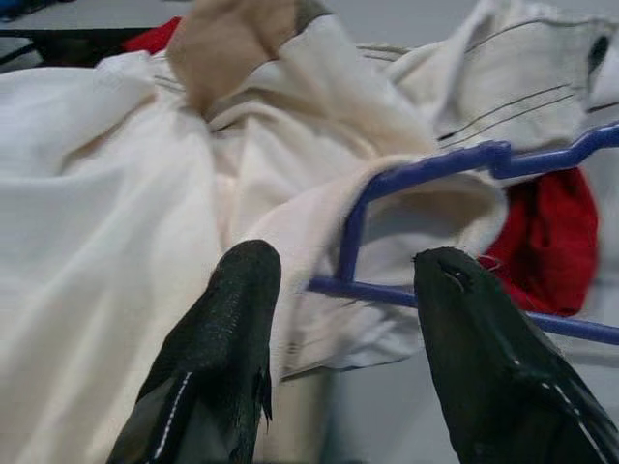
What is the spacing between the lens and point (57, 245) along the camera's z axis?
5.41 inches

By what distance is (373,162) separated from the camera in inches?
5.35

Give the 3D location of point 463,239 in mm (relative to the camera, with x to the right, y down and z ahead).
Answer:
(58, 2, 149)

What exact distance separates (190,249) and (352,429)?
9.0 centimetres

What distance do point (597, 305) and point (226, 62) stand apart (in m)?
0.191

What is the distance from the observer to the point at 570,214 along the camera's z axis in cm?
18.5

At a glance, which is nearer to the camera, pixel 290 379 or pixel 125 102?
pixel 290 379

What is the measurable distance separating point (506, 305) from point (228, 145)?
138 millimetres

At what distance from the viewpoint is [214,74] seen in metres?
0.170

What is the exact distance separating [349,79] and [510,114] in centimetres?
7.9

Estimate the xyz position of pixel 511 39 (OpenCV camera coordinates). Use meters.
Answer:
(0.094, -0.092, 0.183)

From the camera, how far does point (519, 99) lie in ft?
0.598

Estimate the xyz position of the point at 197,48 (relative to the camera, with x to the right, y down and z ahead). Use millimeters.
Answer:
(-50, -81, 170)

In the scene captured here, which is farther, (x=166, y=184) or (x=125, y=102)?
(x=125, y=102)

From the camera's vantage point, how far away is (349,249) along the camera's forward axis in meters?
0.145

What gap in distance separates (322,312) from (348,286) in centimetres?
1.5

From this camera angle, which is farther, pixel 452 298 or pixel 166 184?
pixel 166 184

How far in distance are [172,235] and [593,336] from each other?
6.19 inches

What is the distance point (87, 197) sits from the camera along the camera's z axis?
0.147 m

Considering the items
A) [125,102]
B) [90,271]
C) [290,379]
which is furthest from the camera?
[125,102]

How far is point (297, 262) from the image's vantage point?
126 millimetres

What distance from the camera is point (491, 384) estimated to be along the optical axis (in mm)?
63

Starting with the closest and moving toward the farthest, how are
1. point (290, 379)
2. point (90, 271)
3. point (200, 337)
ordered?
point (200, 337) < point (90, 271) < point (290, 379)
